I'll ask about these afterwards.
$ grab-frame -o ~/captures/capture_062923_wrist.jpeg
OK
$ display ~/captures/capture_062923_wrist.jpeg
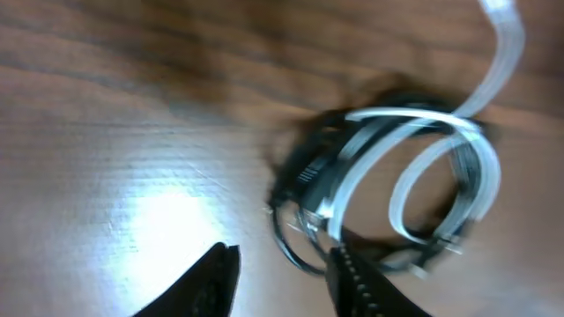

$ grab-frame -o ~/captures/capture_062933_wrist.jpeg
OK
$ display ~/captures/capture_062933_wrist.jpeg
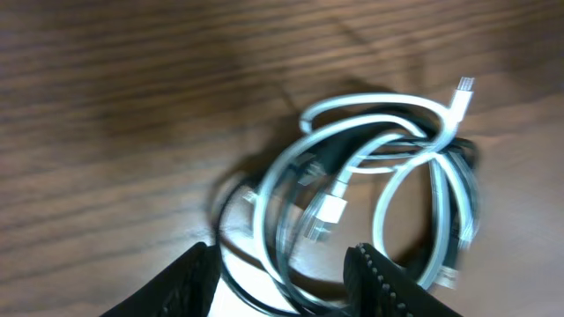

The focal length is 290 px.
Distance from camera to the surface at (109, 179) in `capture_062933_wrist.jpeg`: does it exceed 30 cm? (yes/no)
No.
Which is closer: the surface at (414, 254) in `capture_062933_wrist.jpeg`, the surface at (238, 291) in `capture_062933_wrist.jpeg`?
surface at (238, 291) in `capture_062933_wrist.jpeg`
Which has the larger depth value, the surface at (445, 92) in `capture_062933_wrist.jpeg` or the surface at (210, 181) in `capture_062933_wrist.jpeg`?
surface at (445, 92) in `capture_062933_wrist.jpeg`
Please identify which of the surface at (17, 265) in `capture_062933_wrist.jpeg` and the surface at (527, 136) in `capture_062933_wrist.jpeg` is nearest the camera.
surface at (17, 265) in `capture_062933_wrist.jpeg`
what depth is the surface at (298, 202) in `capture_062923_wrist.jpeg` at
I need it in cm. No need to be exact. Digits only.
16
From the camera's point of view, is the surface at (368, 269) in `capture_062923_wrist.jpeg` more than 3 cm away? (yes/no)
Yes.
